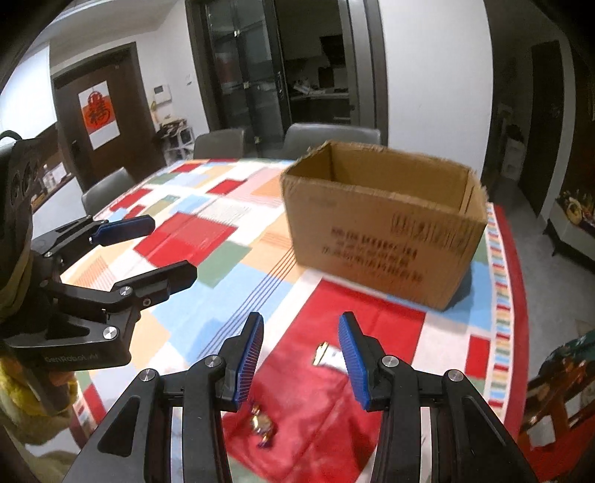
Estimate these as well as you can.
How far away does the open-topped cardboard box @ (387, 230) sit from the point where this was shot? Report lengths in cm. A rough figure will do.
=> Roughly 23 cm
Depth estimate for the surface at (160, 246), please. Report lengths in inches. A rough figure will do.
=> Roughly 18 in
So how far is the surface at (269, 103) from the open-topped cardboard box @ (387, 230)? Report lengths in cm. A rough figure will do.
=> Roughly 174 cm
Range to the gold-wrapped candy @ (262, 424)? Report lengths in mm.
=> Roughly 184 mm
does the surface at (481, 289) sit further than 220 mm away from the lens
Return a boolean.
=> True
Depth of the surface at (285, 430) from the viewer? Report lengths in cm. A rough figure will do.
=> Roughly 19 cm
